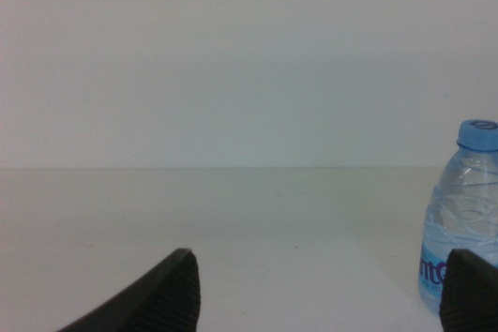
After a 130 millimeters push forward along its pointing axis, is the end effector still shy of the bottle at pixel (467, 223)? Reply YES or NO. YES.
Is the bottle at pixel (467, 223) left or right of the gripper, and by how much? My estimate is 4.7 inches to the right.
